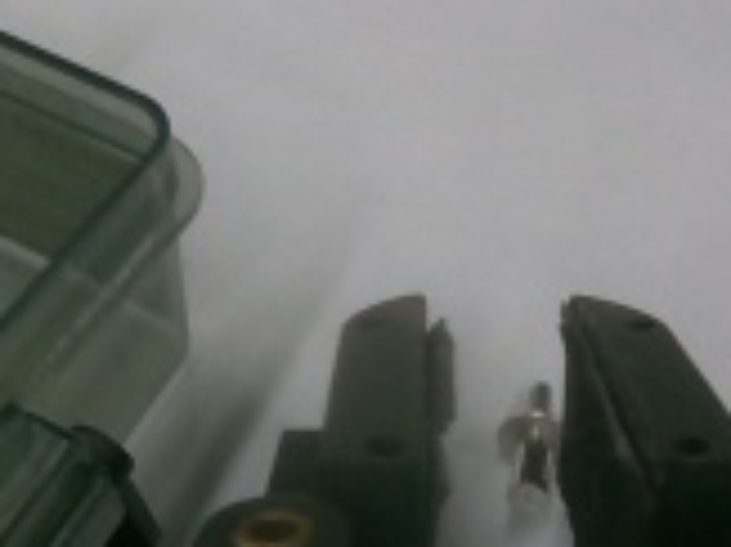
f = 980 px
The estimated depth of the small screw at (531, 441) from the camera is 11.6 cm.
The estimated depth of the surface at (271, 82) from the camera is 15.2 cm.
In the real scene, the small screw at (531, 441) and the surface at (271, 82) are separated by 7.0 cm, point to point.
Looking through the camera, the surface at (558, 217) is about 14.3 cm away.
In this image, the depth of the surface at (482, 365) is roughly 12.8 cm.
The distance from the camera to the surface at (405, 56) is 15.8 cm.
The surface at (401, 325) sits 9.7 cm from the camera.
